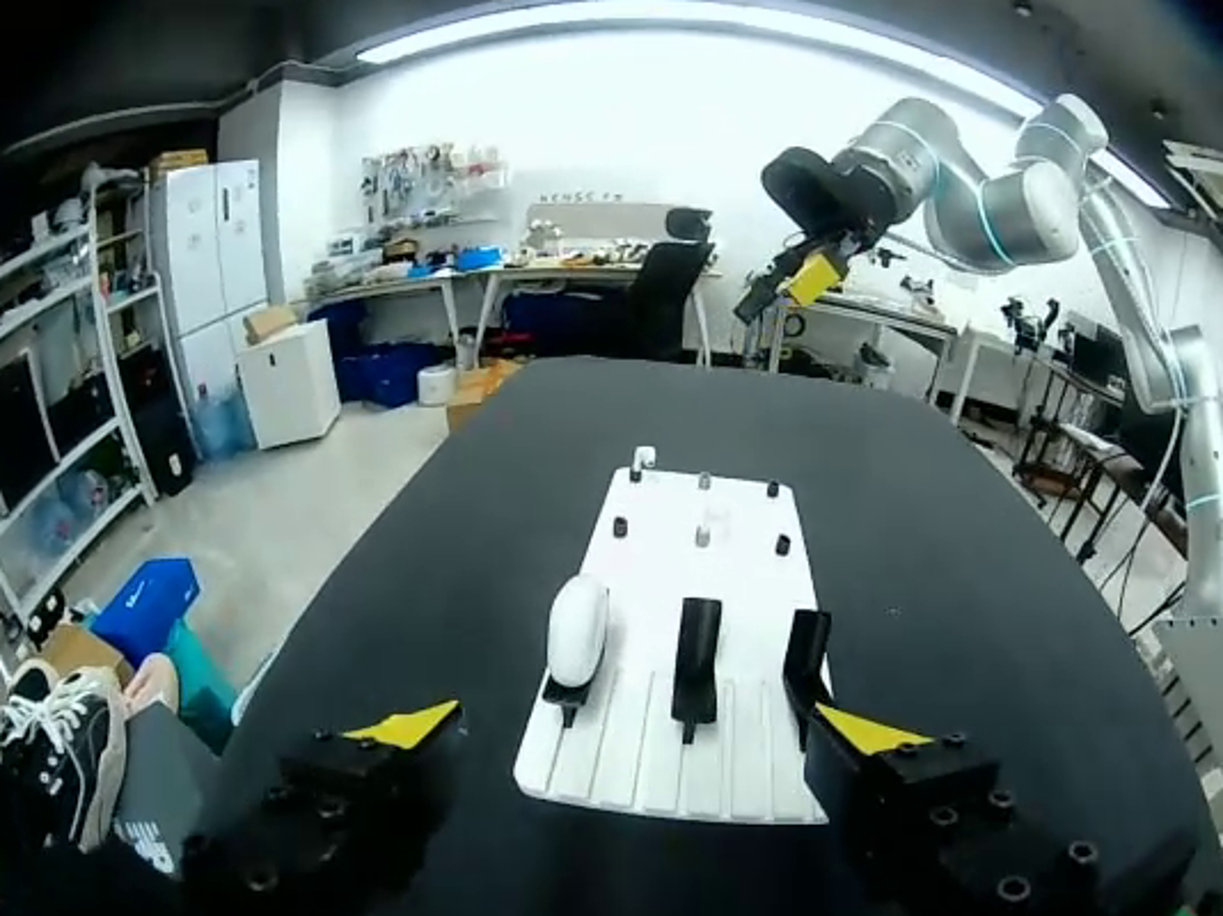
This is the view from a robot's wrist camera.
Q1. Can you estimate how wide the case actually is? [inches] Digits only.
A1. 1.1

Q2. Where along the depth axis is the case, counting from the camera? [inches] Digits only.
A2. 8.5

Q3. Figure out the length of the case. [inches] Digits only.
A3. 2.2

